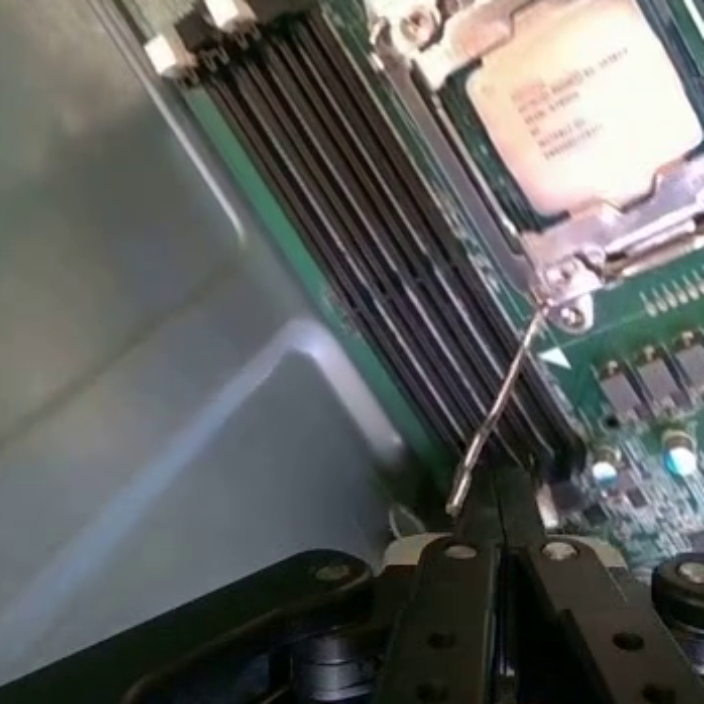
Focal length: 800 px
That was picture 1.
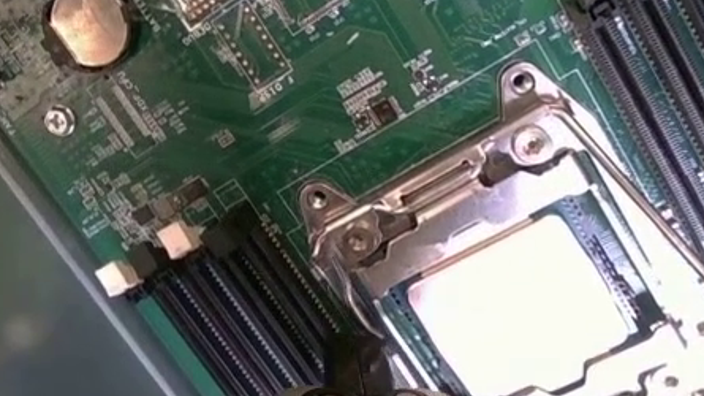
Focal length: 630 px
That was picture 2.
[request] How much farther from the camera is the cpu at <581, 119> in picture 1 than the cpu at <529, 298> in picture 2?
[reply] 2.9 centimeters.
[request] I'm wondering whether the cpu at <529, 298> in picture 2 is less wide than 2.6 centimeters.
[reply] No.
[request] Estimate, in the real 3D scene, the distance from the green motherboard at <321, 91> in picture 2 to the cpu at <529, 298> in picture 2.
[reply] 7.0 centimeters.
